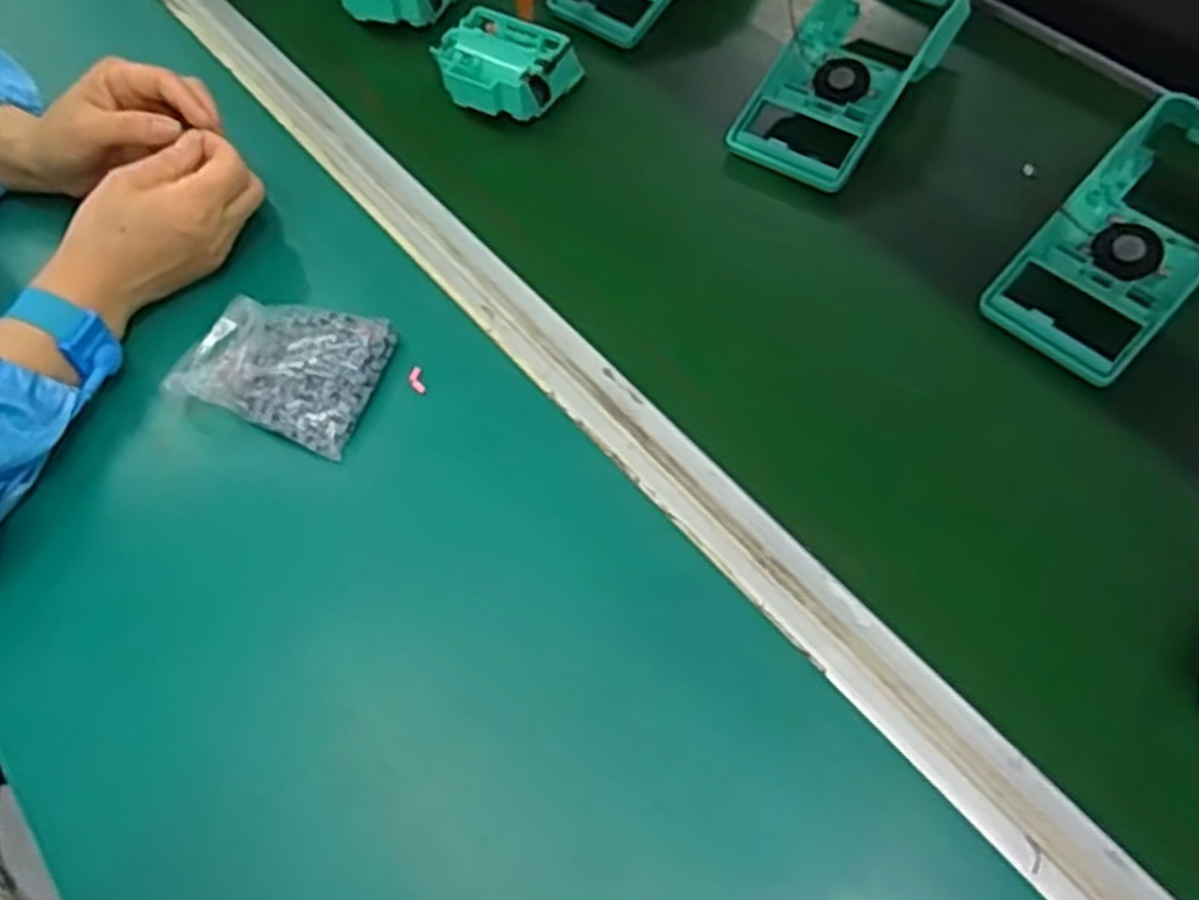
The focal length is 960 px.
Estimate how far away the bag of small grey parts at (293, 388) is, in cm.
51.4
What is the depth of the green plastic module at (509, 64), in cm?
62.6
